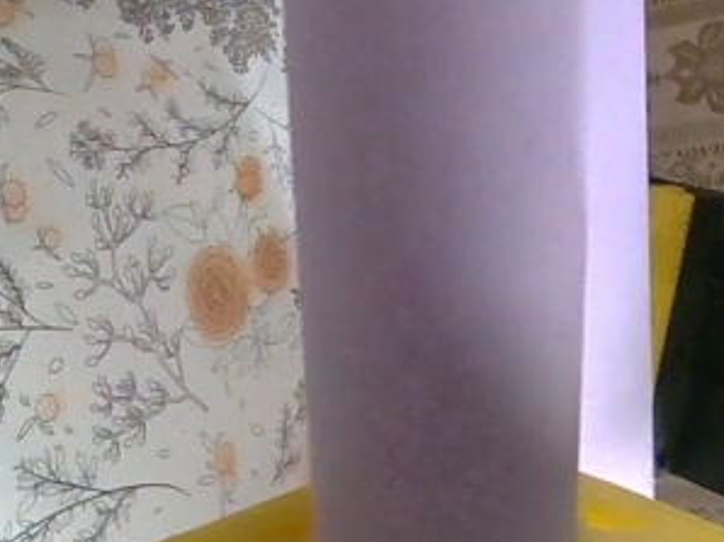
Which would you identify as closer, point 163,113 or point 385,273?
point 385,273

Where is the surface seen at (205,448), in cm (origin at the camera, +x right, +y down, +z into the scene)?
(-6.1, 6.9, 38.6)

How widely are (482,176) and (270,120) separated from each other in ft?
1.317

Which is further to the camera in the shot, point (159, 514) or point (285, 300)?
point (285, 300)

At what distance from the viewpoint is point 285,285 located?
442 millimetres

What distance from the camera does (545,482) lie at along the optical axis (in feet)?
0.178

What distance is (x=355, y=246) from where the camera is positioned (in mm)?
52

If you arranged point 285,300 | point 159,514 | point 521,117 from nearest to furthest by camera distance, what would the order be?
point 521,117
point 159,514
point 285,300

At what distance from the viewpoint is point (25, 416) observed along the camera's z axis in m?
0.311

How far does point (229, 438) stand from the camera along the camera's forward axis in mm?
398

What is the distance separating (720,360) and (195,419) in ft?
0.767

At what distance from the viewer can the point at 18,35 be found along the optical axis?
0.316 metres

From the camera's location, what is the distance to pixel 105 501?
0.338 m

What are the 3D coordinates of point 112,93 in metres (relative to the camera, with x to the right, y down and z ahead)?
(-0.092, -0.066, 0.353)

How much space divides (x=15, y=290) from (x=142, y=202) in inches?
2.64

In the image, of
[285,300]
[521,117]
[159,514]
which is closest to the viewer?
[521,117]

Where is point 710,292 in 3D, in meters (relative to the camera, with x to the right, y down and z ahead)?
(0.073, 0.005, 0.195)

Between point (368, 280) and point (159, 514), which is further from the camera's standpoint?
point (159, 514)

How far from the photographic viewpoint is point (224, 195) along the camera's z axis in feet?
1.338

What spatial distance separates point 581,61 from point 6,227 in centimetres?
28.5

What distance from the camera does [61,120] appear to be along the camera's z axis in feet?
1.085

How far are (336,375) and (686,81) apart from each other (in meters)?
0.675
